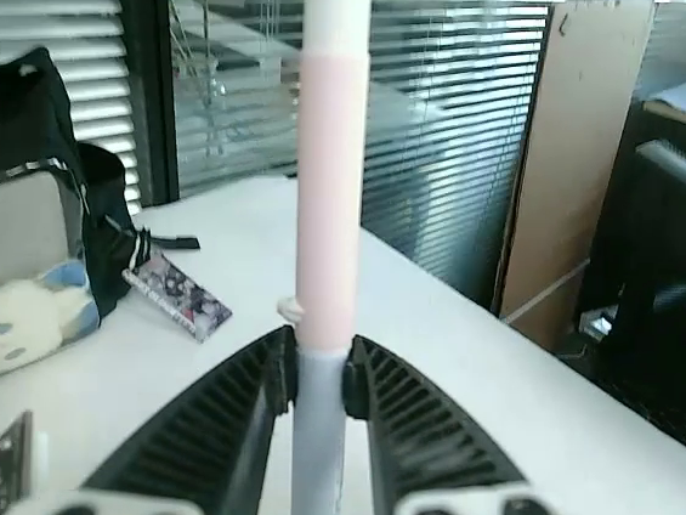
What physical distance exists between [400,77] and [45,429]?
71.6 centimetres

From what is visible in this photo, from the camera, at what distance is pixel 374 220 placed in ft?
3.35

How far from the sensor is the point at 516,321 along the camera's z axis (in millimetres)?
1266

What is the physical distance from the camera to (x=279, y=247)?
65.7 cm

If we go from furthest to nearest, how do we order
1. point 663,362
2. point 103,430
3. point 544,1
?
point 544,1, point 663,362, point 103,430

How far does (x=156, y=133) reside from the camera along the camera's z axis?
672 mm

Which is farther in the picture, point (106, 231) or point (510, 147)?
point (510, 147)

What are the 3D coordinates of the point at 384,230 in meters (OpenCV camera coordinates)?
(0.079, -0.053, 1.050)

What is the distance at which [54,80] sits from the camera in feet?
1.45

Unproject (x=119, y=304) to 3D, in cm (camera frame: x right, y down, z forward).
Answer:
(-22.0, 4.6, 54.1)

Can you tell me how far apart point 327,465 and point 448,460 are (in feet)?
0.20

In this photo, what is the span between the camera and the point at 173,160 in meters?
0.70

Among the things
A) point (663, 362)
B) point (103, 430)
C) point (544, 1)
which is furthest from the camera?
point (544, 1)

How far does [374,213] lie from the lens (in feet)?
3.33

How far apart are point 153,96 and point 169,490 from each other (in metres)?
0.64

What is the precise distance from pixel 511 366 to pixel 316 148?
462 mm

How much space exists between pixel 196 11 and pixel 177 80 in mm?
83

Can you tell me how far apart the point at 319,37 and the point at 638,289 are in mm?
576

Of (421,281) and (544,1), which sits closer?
(421,281)

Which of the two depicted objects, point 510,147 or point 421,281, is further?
point 510,147

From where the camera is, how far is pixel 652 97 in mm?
1254

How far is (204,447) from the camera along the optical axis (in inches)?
3.58

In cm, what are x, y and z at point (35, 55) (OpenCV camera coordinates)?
(-24.8, -16.3, 44.4)
